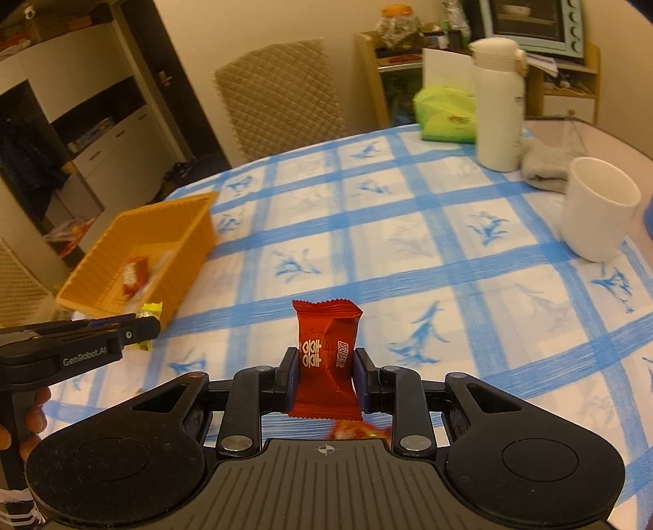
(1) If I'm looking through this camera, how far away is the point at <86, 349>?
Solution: Roughly 13.2 cm.
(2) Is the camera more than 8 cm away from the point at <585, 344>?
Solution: Yes.
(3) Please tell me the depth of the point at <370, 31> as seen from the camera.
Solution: Roughly 88.1 cm.
